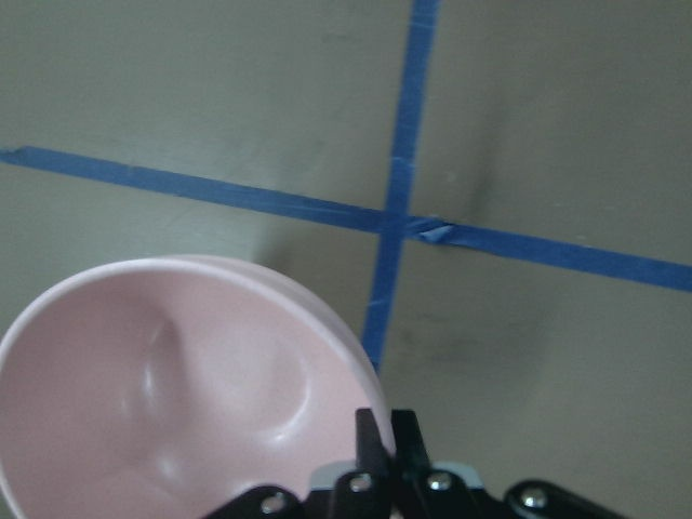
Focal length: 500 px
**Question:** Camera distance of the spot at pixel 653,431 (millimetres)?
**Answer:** 205 millimetres

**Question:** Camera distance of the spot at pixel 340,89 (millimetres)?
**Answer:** 198 millimetres

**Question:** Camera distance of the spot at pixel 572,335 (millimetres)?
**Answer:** 203 millimetres

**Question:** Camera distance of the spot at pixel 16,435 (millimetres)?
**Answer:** 151 millimetres

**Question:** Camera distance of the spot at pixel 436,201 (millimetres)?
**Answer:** 201 millimetres

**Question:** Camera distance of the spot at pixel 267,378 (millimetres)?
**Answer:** 189 millimetres

